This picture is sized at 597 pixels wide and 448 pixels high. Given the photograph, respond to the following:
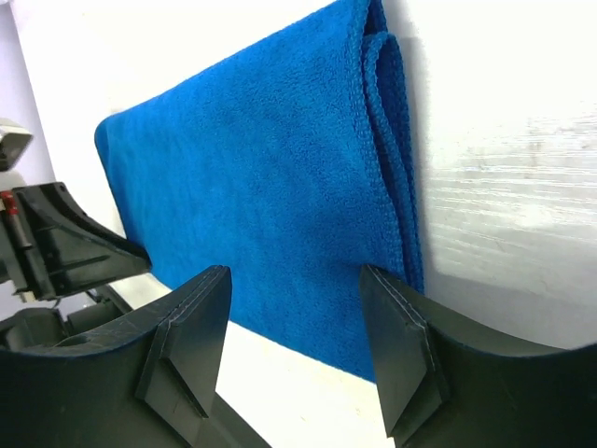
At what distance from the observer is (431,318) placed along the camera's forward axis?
0.288 feet

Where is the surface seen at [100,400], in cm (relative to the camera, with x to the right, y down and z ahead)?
(-2.9, 2.6, 5.4)

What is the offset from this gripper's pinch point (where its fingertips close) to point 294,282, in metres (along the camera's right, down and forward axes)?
(0.002, 0.011, 0.033)

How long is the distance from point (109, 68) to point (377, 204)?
325mm

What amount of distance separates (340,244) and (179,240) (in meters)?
0.160

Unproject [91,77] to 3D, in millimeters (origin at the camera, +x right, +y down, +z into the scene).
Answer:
(-218, -155, 387)

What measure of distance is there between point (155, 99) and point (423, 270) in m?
0.212

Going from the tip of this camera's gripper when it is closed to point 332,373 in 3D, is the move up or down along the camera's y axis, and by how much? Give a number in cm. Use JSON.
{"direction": "down", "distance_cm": 6.2}

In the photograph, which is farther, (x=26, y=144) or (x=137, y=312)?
(x=26, y=144)

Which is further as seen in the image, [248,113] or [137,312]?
[248,113]

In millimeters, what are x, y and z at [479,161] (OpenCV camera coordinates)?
(56, -19, 112)

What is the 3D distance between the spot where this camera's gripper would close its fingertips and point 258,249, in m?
0.050

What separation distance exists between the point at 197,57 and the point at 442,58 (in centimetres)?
15.8

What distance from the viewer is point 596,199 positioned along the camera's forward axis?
0.093 m

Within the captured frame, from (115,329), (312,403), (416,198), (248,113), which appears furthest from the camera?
(312,403)

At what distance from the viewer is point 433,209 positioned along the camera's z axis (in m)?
0.128

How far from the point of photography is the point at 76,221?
33.7cm

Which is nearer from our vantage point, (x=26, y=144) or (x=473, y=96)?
(x=473, y=96)

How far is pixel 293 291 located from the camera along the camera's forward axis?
0.605 ft

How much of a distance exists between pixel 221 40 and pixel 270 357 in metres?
0.194

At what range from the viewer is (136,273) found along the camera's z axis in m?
0.340

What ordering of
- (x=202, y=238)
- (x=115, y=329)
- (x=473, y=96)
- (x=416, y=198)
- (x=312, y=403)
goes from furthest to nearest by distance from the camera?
(x=202, y=238) > (x=312, y=403) > (x=416, y=198) > (x=473, y=96) > (x=115, y=329)

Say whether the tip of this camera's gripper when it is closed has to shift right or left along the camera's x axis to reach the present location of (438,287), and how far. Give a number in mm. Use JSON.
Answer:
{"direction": "right", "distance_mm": 55}

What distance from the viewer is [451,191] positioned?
12.2cm

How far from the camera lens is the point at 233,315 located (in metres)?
0.244

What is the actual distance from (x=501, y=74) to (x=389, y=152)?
3.8cm

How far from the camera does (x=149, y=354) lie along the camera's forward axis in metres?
0.069
